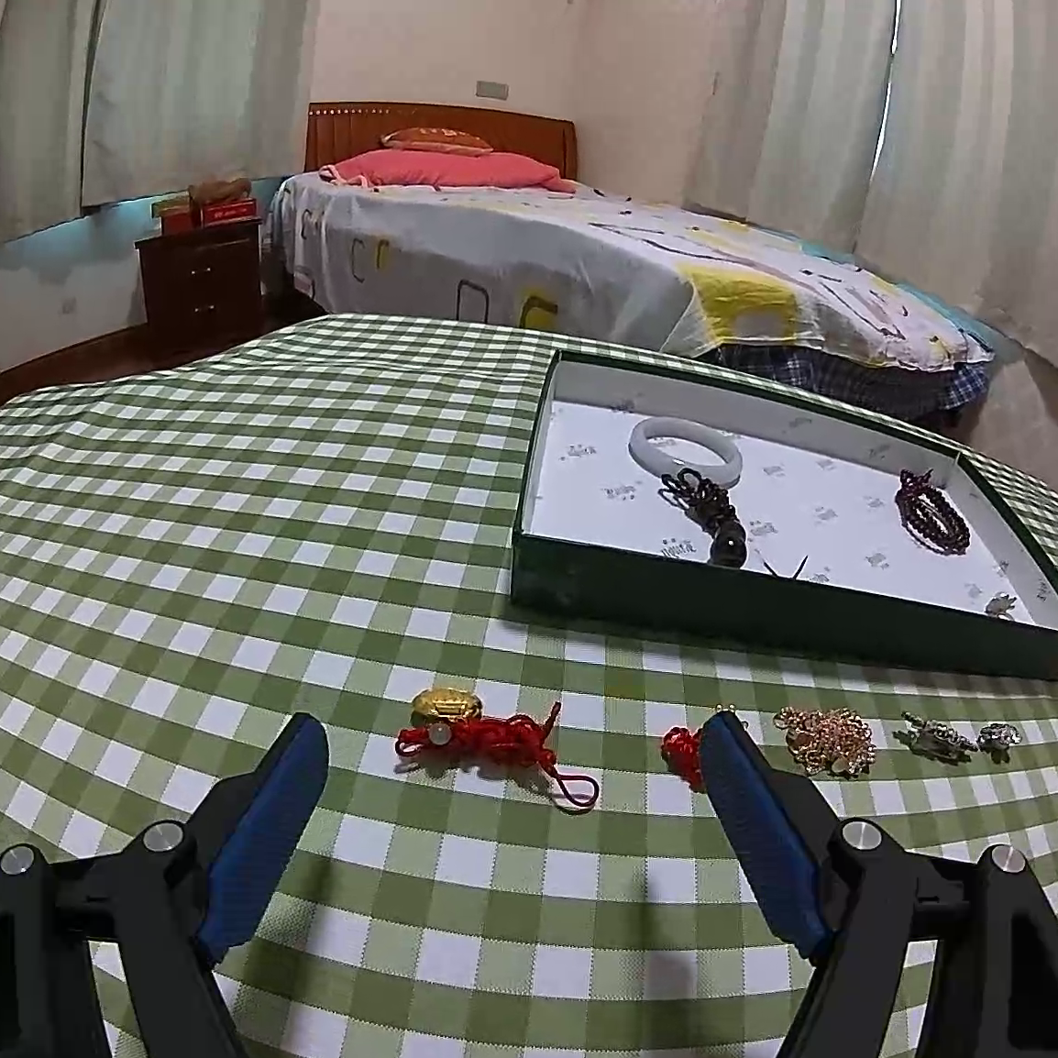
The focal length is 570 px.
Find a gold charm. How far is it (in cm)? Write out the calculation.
Location: (435, 704)
Edge pixels: (413, 702), (481, 705)
Span in the image = sqrt((481 - 413)^2 + (705 - 702)^2) = 68 px
True span: about 2.1 cm
Depth = focal length * true span / span in the image = 570 * 2.1 / 68 = 17.6 cm
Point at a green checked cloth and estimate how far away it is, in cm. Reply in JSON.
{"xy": [80, 622], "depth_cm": 18.1}
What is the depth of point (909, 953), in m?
0.11
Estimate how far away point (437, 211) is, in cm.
88.0
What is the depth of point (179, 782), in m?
0.14
